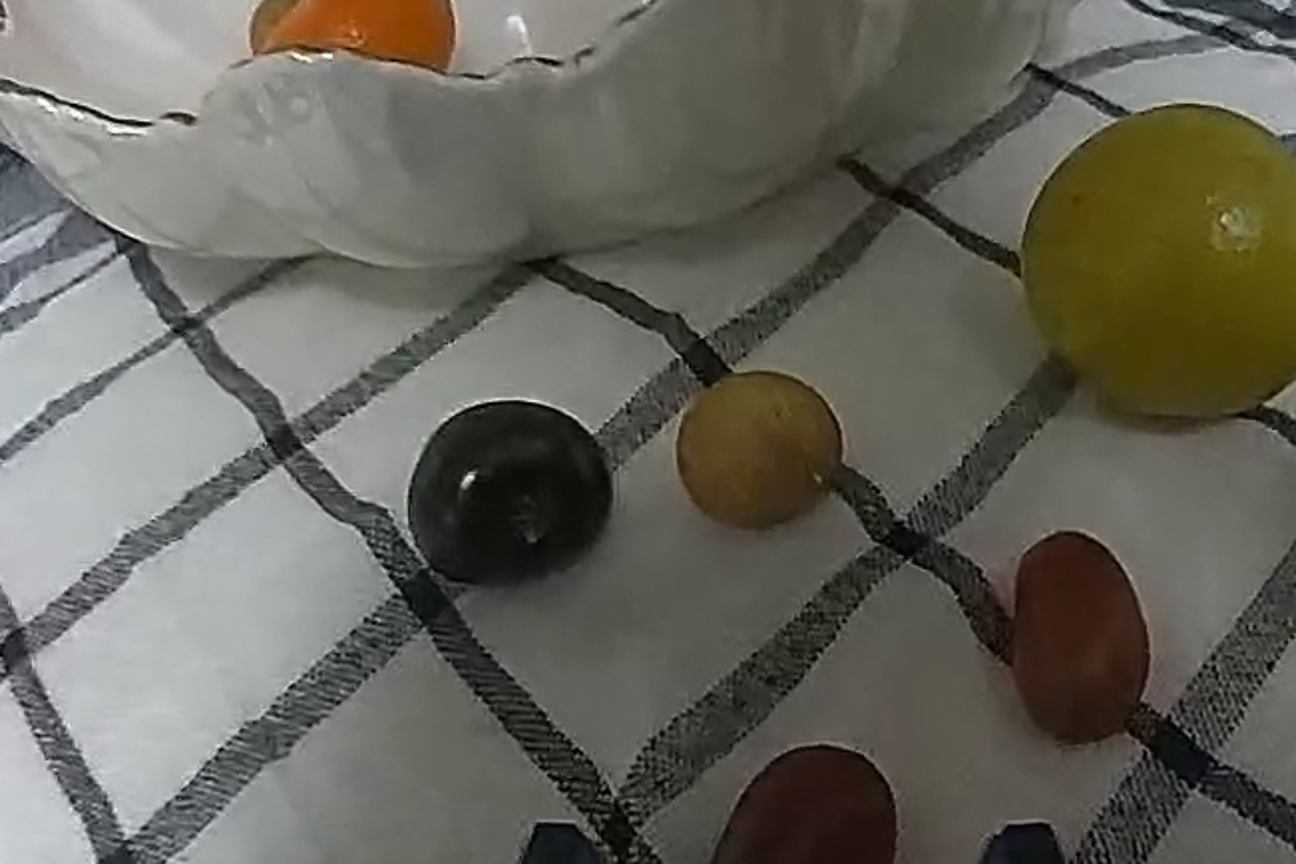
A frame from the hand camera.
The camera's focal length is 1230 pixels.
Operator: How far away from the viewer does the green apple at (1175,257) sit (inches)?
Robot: approx. 6.3 inches
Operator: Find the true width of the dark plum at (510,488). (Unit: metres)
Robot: approx. 0.029 metres
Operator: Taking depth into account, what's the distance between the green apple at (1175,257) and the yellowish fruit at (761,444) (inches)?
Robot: approx. 2.5 inches
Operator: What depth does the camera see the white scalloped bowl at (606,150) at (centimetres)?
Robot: approx. 17.7 centimetres
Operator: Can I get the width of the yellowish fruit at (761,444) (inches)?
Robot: approx. 0.9 inches
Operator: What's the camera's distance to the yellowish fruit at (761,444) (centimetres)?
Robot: approx. 17.0 centimetres
